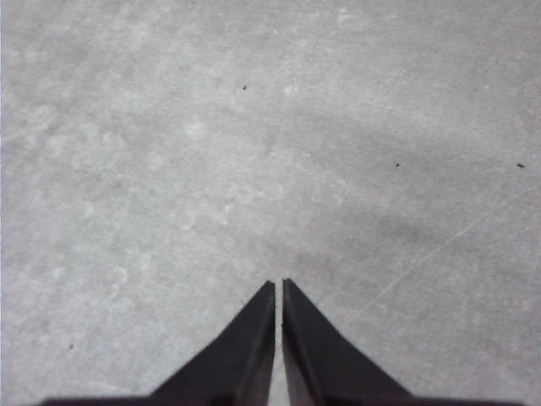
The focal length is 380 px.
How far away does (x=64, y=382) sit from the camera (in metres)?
0.26

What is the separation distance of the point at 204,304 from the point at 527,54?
323mm

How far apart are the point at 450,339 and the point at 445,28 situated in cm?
25.4

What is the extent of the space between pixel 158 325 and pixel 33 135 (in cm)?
20.3

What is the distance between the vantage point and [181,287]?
27.6 cm

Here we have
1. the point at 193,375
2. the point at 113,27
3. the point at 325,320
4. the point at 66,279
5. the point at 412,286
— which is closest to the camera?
the point at 193,375

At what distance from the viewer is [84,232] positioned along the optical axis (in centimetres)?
29.7

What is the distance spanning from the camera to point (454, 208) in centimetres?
27.7

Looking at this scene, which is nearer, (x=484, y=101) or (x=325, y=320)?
(x=325, y=320)

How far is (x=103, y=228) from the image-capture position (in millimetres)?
297

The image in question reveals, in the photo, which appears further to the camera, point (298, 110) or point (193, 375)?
point (298, 110)

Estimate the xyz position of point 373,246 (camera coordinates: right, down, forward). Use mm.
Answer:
(68, 32, 273)

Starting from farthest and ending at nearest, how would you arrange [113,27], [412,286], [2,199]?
[113,27], [2,199], [412,286]

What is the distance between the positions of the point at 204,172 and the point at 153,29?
16.1 centimetres

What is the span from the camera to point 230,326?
0.304 ft

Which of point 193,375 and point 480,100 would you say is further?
point 480,100

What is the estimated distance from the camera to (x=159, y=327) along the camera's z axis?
26.8 cm

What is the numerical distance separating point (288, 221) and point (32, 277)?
0.20 meters

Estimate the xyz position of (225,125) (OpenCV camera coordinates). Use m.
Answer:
(-0.044, -0.064, 0.319)

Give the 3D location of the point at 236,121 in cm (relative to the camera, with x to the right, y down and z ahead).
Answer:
(-3.5, -6.7, 31.9)

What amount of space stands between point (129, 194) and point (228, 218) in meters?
0.08

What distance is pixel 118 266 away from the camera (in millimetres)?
285

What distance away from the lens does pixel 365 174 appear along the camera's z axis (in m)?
0.29
